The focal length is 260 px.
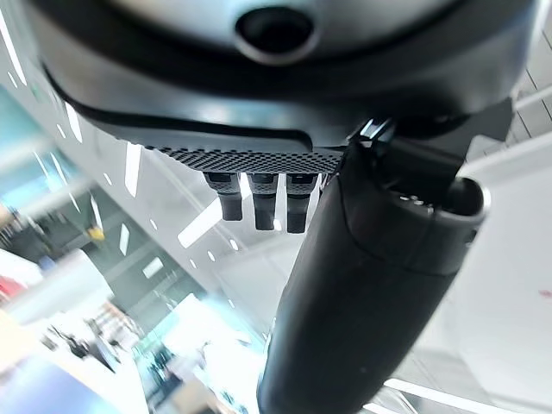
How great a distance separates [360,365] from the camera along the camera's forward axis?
0.243 feet

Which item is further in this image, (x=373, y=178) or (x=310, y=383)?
(x=310, y=383)

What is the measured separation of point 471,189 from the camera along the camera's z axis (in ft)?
0.200

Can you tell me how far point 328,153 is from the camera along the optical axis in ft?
0.268

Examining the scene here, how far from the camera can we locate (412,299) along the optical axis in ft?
0.204

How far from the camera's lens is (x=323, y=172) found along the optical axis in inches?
4.09

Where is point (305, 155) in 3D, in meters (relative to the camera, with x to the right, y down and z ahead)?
(0.006, -0.020, 0.086)

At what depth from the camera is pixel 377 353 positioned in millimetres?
71

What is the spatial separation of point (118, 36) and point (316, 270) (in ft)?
0.208

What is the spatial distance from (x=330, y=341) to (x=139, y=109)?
74 millimetres

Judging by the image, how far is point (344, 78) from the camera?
0.155 ft

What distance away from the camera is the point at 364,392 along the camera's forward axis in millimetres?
78

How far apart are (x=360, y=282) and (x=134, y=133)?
0.064 metres

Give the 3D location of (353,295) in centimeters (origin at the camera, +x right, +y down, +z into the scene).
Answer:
(1.6, 2.0, 6.6)

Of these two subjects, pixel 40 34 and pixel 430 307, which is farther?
pixel 430 307

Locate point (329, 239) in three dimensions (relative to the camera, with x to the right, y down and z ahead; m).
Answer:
(0.011, 0.006, 0.067)

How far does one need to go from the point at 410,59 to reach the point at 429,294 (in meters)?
0.050

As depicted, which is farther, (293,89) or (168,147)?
(168,147)

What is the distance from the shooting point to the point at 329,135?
60 mm
